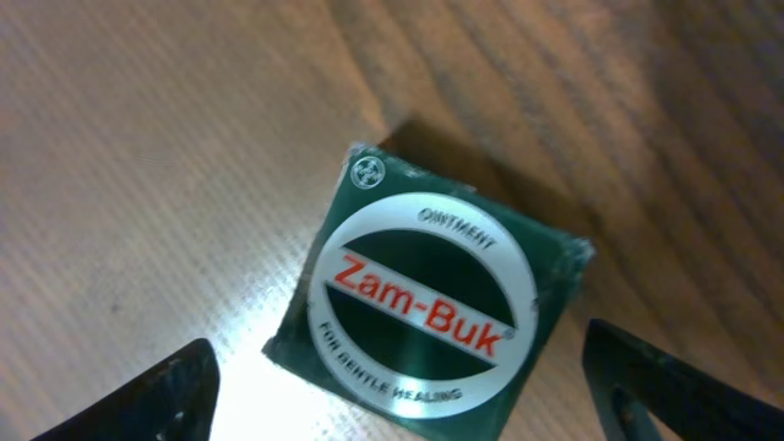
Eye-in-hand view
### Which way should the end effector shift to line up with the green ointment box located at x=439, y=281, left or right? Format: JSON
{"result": "right"}

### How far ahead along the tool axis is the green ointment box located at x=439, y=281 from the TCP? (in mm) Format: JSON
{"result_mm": 9}

